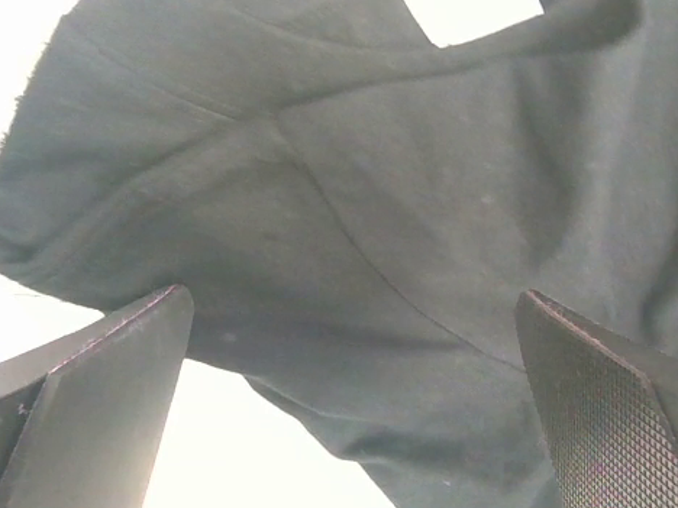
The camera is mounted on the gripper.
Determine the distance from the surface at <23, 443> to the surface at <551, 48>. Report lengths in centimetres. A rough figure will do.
16cm
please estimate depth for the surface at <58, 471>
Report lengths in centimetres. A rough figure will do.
9cm
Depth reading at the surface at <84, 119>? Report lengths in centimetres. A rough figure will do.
14cm
